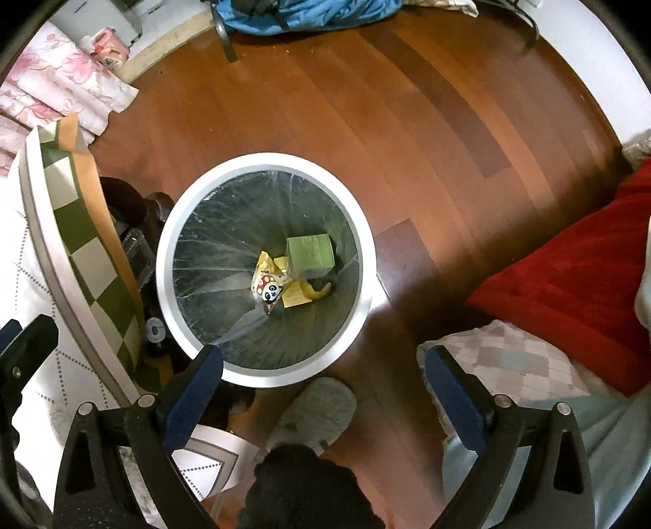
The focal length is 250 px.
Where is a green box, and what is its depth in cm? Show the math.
Pixel: (311, 256)
Edges: (290, 259), (333, 253)
Apparent span = √((333 - 290)² + (259 - 253)²) = 43 px
Real span ≈ 7.0 cm
Depth = focal length × real span / apparent span = 250 × 7.0 / 43 = 40.7 cm
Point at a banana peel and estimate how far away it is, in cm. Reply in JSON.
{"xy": [320, 294], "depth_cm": 45.1}
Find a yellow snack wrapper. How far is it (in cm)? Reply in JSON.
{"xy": [270, 285], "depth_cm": 41.8}
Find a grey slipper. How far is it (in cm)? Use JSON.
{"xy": [313, 411], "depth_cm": 42.6}
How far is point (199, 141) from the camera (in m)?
0.519
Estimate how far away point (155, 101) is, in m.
0.533
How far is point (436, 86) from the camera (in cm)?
47.8
